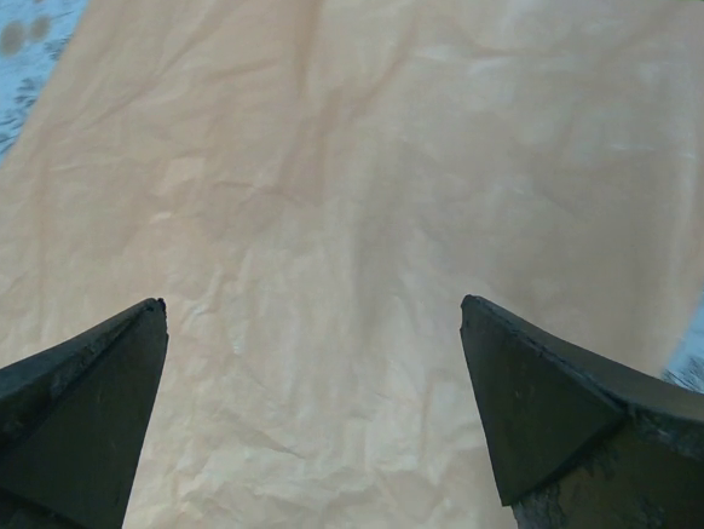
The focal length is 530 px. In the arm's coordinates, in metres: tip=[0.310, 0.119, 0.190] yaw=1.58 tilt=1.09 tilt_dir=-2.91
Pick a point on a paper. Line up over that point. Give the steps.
Paper: pixel (351, 134)
Going straight down, the gripper lands at: (439, 322)
Gap right in the image ≈ -0.045 m
Gap up in the image ≈ 0.116 m
Image right, in the arm's axes = (cos(yaw), sin(yaw)) = (cos(1.58), sin(1.58)) = (-0.009, 1.000)
Image up, in the arm's axes = (-sin(yaw), cos(yaw)) = (-1.000, -0.009)
Move = gap right · image right + gap up · image up = -0.045 · (-0.009, 1.000) + 0.116 · (-1.000, -0.009) = (-0.116, -0.046) m
New position = tip + move = (0.310, 0.119) + (-0.116, -0.046) = (0.194, 0.073) m
Distance to move = √((-0.116)² + (-0.046)²) = 0.125 m
Already lined up (within 0.02 m)? 0.125 ≥ 0.02, so no
